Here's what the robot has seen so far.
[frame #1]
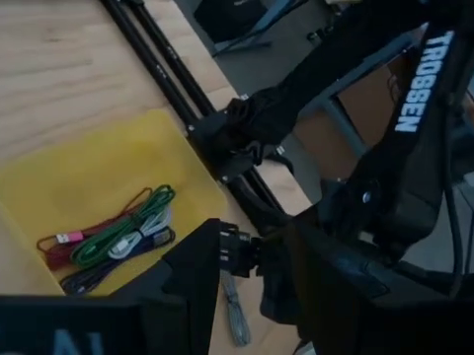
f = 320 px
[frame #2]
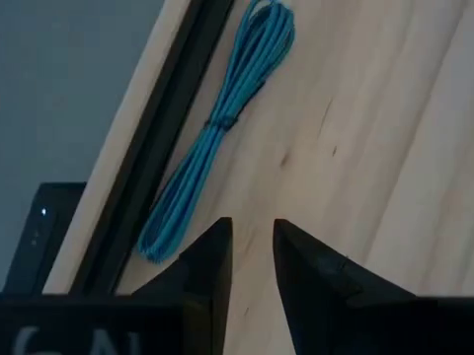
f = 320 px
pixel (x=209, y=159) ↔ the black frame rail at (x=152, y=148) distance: 3.1 centimetres
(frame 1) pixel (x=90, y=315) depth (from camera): 3.4 centimetres
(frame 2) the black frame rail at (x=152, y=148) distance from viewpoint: 16.8 centimetres
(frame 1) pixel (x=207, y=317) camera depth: 8.1 centimetres
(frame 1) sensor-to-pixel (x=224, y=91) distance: 69.3 centimetres
